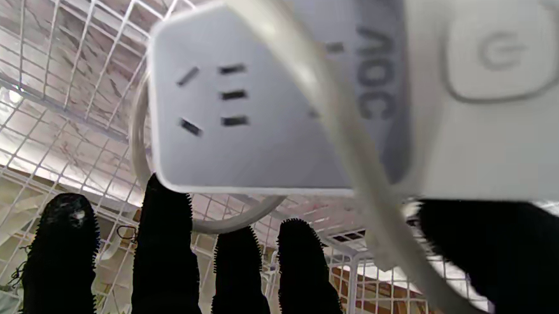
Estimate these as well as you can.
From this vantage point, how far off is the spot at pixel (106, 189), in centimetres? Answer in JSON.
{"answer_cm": 37.7}

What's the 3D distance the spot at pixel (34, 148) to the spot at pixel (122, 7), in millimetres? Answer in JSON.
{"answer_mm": 247}

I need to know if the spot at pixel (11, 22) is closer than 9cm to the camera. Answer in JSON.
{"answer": false}

